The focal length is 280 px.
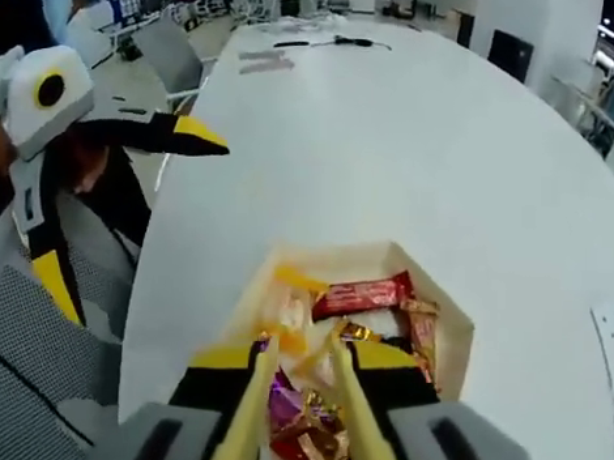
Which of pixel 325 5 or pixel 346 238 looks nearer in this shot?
pixel 346 238

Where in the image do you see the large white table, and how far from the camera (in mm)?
[414,137], 418 mm

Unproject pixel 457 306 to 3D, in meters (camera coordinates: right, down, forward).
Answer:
(0.130, 0.067, 0.204)

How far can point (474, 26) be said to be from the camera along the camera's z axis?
196.5 cm

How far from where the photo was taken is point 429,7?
4.025 metres

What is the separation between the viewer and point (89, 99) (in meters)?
0.146

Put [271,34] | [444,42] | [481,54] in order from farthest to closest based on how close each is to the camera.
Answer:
[481,54] → [444,42] → [271,34]

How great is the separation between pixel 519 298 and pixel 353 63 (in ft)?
2.284

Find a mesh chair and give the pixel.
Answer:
(25, 346)

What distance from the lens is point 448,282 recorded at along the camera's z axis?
256 millimetres

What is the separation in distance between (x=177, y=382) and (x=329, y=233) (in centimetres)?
21.7

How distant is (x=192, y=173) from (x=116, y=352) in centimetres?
25.9

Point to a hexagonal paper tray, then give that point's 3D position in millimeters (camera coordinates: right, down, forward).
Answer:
(450,316), at (126, 77, 210)

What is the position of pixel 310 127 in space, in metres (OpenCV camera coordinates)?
(0.005, -0.169, 0.430)

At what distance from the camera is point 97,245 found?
0.788 ft

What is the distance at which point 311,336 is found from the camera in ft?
0.718

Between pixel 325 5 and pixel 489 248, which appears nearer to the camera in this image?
pixel 489 248

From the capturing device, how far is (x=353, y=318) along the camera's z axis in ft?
0.760

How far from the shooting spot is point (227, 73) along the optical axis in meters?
0.617

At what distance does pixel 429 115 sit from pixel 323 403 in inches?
20.39
